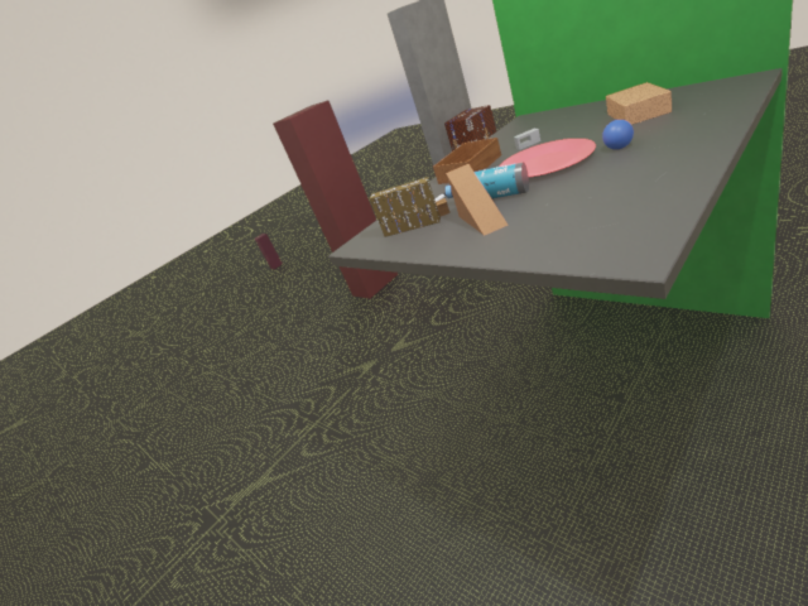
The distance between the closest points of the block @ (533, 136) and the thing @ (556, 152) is 3 inches.
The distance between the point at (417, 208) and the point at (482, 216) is 7 inches.
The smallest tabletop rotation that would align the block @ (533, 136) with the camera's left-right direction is 14 degrees.
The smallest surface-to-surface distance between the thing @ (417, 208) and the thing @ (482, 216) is 2 inches.
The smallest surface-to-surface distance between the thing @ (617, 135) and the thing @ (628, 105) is 5 inches.
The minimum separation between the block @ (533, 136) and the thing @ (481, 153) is 2 inches.
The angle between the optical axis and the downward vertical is 61 degrees.
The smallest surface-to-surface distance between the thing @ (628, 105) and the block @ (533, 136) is 8 inches.
